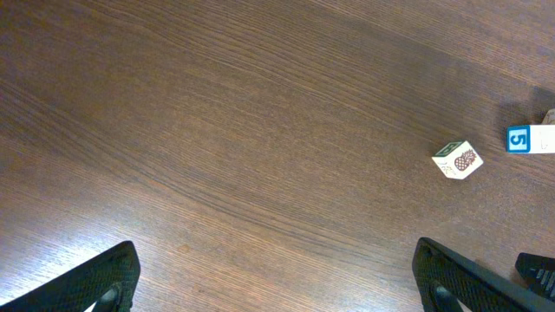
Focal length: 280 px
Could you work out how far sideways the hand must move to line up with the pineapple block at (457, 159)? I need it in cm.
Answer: right by 19.1 cm
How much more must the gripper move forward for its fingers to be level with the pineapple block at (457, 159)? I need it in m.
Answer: roughly 0.195 m
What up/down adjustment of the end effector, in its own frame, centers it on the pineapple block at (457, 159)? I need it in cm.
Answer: down by 6.2 cm
